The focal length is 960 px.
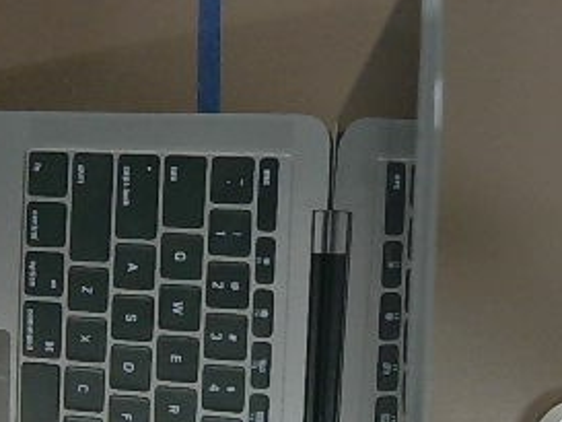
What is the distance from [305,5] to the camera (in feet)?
1.47

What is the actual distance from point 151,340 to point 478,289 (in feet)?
0.57

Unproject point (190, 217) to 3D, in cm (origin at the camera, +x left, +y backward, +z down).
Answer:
(3.8, -40.4, 0.3)

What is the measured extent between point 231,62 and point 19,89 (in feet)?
0.30

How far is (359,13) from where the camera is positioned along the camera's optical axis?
45.4 centimetres

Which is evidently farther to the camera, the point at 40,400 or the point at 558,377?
the point at 558,377

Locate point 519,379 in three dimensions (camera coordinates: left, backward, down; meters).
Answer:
(-0.125, -0.488, 0.088)

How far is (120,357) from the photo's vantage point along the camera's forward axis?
40.4 cm

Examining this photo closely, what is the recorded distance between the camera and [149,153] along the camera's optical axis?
409 mm

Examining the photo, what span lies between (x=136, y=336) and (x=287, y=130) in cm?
10.7

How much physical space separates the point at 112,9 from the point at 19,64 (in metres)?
0.05

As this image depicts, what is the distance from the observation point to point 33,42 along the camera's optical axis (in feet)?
1.38

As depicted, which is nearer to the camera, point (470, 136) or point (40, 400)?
point (40, 400)

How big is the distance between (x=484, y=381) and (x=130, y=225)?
7.95 inches

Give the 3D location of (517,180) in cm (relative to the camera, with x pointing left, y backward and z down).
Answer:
(-12.0, -47.9, -1.6)

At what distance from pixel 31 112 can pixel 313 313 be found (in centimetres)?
14.7

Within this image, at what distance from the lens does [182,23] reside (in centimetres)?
43.5

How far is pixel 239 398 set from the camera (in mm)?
397

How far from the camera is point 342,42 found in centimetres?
45.3

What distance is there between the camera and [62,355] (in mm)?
408
